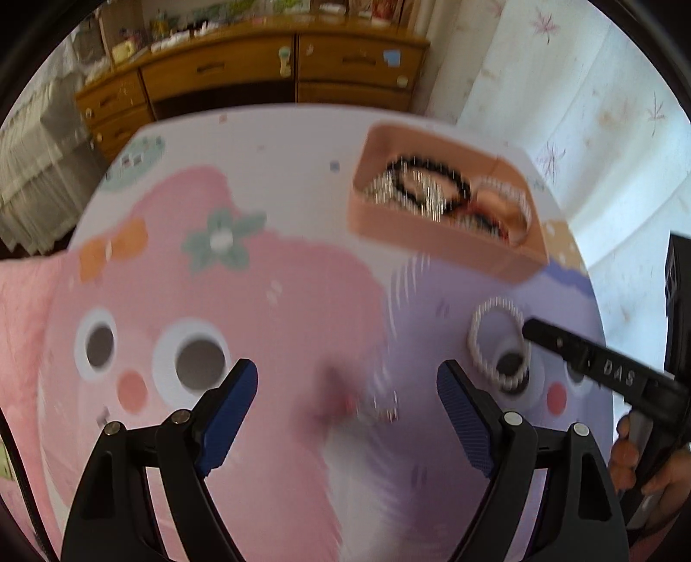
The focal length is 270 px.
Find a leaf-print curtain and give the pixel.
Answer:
(583,108)

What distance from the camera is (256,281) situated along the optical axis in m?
0.20

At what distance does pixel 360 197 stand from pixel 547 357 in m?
0.22

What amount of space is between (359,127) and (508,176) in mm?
193

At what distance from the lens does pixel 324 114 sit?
0.30 metres

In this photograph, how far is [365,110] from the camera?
315 mm

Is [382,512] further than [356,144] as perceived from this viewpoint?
No

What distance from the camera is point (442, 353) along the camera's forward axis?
7.36 inches

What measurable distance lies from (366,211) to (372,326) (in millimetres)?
84

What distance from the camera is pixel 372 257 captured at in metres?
0.21

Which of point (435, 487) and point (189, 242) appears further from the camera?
point (189, 242)

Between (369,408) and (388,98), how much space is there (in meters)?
0.80

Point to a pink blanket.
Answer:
(22, 311)

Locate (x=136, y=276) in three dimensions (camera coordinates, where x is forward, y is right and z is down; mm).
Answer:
(186, -188, -15)

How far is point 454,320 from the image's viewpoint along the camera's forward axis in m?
0.20

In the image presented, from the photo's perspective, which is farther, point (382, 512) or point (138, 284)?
point (138, 284)

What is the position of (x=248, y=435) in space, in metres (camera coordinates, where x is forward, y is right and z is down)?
(0.151, -0.064, 0.095)

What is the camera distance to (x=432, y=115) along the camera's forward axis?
54.6cm

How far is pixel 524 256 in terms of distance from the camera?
0.18 metres
